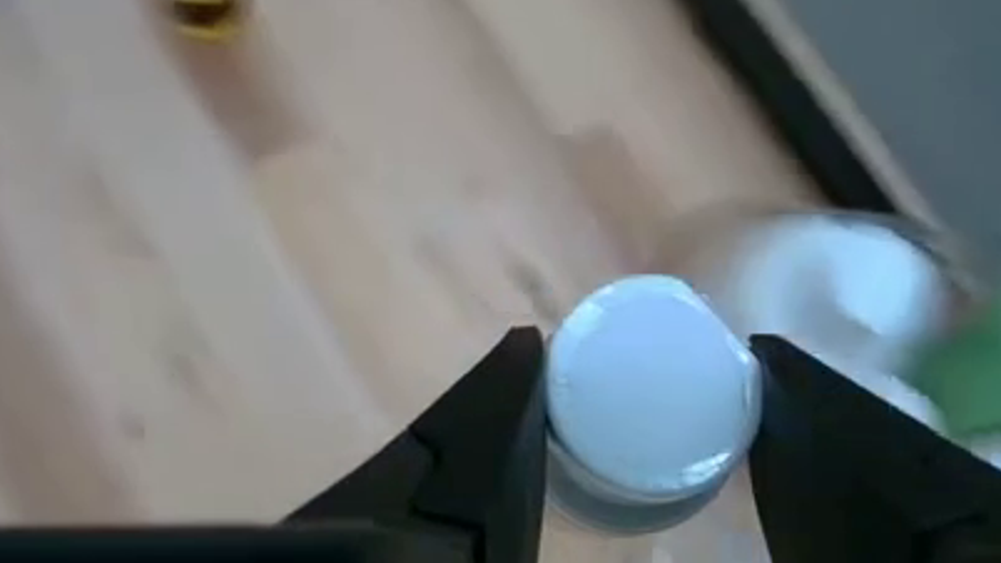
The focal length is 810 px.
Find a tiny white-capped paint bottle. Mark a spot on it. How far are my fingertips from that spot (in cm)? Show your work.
Where the fingertips would meet: pixel (652, 367), depth ≈ 10.9 cm
Tiny white-capped paint bottle: pixel (646, 394), depth ≈ 9.5 cm
Ahead = object depth − fingertip depth = 9.5 − 10.9 = -1.4 cm
Right of the fingertips ≈ -0.2 cm
Down from the fingertips ≈ 0.1 cm
Distance = √(ahead² + right² + down²) = √((-1.4)² + (-0.2)² + 0.1²) = 1.4 cm
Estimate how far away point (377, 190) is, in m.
0.353
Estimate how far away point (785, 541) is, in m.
0.088
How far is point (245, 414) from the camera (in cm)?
31.7
